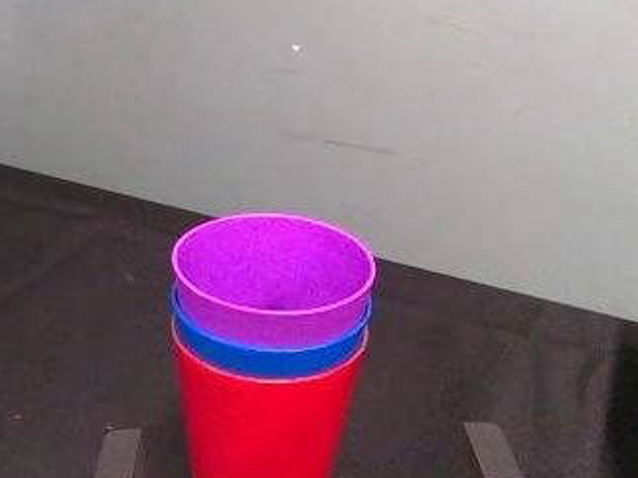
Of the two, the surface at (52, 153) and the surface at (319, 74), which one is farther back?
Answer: The surface at (52, 153).
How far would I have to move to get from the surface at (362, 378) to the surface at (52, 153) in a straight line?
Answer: ~25.7 in.
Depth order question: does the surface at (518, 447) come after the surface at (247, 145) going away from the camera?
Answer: No.
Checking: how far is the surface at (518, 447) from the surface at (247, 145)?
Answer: ~20.9 in.
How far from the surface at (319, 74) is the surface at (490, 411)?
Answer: ~18.5 in.
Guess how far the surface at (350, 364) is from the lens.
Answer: ~9.8 in.
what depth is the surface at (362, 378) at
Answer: ~14.6 in.
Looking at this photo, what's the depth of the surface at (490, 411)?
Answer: ~14.0 in.
